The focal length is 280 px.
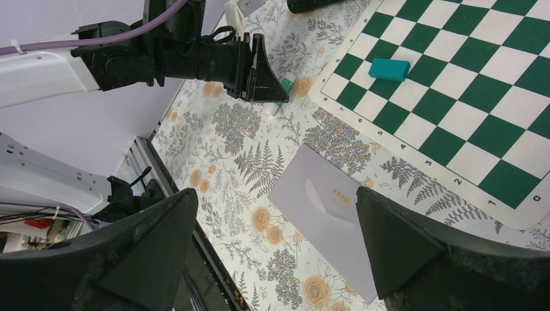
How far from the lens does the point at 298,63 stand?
51.0 cm

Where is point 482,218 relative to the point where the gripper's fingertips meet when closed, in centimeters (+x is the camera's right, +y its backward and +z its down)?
(21.5, -14.1, 4.4)

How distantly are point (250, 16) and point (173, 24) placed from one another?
34.2 cm

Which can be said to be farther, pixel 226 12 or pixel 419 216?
pixel 226 12

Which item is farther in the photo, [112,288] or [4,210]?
[4,210]

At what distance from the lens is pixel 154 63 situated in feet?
1.192

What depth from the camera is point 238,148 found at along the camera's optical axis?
1.814 ft

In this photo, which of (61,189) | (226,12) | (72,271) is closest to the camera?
(72,271)

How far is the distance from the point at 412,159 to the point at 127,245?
0.340 metres

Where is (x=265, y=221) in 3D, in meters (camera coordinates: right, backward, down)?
(-0.020, -0.466, 0.104)

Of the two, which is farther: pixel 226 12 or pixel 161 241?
pixel 226 12

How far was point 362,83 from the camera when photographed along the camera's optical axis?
41.6 cm

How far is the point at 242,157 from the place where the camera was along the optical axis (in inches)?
21.25

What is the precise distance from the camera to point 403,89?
14.78 inches

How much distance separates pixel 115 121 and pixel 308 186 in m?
0.650

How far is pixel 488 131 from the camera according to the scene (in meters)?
0.304

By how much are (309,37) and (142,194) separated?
0.552m

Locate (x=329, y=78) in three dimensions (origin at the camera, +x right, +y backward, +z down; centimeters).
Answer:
(8.5, -45.6, -13.1)

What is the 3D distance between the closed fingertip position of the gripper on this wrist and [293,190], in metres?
0.299

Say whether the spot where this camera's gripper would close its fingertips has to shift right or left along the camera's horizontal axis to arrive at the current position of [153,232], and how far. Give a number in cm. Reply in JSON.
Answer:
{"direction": "left", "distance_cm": 4.3}

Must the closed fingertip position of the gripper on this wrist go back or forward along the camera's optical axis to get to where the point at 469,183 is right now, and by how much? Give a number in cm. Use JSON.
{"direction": "forward", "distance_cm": 15.4}

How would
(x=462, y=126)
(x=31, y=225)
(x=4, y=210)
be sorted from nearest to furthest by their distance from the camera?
(x=462, y=126) → (x=4, y=210) → (x=31, y=225)

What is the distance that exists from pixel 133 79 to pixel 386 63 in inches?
13.39

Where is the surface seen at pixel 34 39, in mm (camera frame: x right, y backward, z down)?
(-530, -604, -260)

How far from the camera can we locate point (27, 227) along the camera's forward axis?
38.78 inches

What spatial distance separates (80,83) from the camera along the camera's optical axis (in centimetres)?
35.0

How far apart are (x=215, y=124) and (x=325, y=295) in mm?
413
